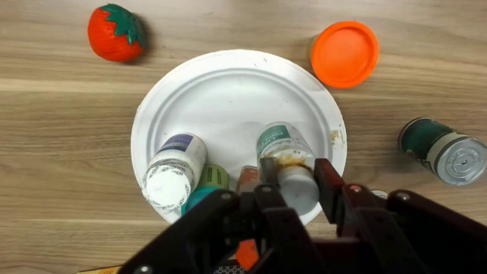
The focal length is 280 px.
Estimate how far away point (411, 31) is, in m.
0.263
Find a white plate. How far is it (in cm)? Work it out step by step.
Position in the image: (236, 90)
Endpoints: (131, 134), (336, 105)
Size in pixels = √((336 − 131)² + (134 − 105)²) = 207 px
Real size ≈ 20.0 cm
Distance = focal length × real size ÷ size in pixels = 280 × 20.0 ÷ 207 = 27.1 cm
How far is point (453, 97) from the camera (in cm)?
28.4
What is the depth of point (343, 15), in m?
0.258
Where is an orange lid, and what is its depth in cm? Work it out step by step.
Position in the image: (345, 48)
Endpoints: (315, 42), (375, 65)
Size in pixels = √((375 − 315)² + (65 − 42)²) = 64 px
Real size ≈ 5.2 cm
Distance = focal length × real size ÷ size in pixels = 280 × 5.2 ÷ 64 = 22.8 cm
